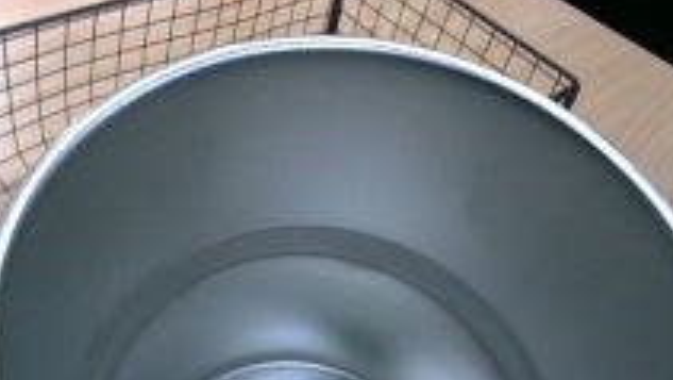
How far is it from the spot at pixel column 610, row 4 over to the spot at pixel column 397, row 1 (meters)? Looks like 0.434m.
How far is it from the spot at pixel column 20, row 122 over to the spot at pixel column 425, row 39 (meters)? Looks like 0.251m.
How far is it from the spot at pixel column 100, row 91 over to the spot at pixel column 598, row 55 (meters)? Looks like 0.326m.
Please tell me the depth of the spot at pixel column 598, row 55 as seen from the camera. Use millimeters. 486mm.
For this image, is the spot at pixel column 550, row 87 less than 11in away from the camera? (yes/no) no
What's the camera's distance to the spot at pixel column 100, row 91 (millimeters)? Estimated at 364mm.
